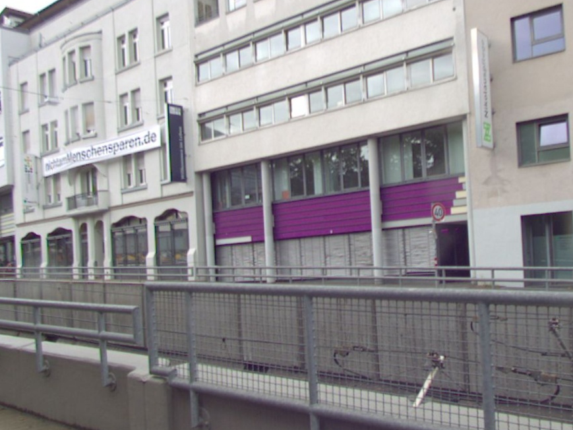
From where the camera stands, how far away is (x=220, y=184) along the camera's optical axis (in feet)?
118

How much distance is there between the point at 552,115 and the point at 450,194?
4887mm

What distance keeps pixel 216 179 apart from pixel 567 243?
62.9 ft

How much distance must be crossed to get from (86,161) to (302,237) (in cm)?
1695

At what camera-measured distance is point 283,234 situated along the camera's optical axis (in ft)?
104

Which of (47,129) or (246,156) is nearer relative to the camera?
(246,156)

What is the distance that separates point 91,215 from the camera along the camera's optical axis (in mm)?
41135

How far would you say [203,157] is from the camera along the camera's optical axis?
34551 millimetres

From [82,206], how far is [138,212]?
613cm

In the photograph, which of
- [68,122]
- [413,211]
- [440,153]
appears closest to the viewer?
[413,211]

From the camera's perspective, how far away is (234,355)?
51.5 ft

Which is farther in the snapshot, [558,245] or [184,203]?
[184,203]

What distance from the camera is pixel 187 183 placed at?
35377 mm

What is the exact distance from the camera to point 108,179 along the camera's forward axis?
40.6m

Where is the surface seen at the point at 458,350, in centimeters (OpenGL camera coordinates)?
(311, -236, -1158)

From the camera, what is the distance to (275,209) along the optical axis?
105 feet

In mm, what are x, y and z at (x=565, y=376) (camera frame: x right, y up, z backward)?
(4500, -2521, -10303)

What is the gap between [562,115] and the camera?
22.2 meters

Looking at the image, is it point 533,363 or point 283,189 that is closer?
point 533,363

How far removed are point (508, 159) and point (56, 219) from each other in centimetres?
3184

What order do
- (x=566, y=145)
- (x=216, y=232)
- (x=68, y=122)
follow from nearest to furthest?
(x=566, y=145) < (x=216, y=232) < (x=68, y=122)

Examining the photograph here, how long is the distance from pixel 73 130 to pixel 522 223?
2952 cm

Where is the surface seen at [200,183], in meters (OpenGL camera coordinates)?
(-4.56, 1.63, -35.29)
